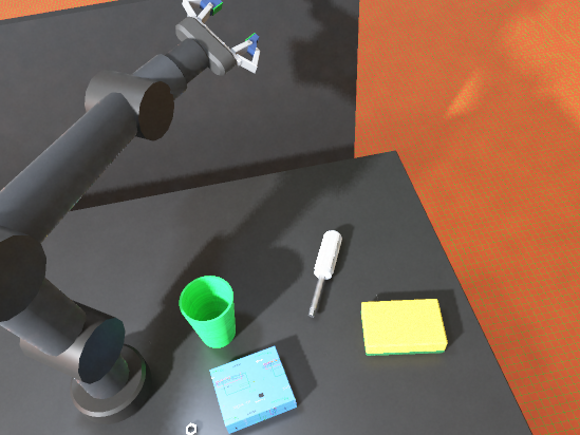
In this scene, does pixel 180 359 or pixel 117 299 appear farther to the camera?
pixel 117 299

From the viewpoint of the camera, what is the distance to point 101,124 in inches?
21.74

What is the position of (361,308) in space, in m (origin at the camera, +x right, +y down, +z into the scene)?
(0.096, 0.122, 0.696)

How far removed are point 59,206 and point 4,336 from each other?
0.37 m

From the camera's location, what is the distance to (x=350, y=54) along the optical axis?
1.09m

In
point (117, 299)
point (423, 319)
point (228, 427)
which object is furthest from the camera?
point (117, 299)

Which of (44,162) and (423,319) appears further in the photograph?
(423,319)

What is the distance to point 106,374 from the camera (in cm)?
59.3

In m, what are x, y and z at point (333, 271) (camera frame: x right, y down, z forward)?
(0.062, 0.078, 0.746)

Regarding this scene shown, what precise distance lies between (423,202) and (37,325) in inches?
59.12

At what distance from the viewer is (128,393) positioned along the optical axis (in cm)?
63.0

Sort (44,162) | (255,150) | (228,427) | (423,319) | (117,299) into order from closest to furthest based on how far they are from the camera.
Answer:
(44,162), (228,427), (423,319), (117,299), (255,150)

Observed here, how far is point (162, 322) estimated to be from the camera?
729mm

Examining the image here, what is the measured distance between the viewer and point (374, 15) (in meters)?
2.60

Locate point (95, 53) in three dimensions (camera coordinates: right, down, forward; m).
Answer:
(-0.371, -0.313, 0.978)

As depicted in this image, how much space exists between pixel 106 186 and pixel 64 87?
0.937 feet

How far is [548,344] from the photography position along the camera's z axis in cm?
143.9

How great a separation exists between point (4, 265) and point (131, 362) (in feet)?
0.98

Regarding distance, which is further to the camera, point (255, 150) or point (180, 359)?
point (255, 150)

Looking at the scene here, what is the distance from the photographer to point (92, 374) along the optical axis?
545 mm

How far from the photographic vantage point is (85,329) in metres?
0.53

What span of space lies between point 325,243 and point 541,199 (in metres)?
1.29

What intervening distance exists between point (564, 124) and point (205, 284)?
1812 mm
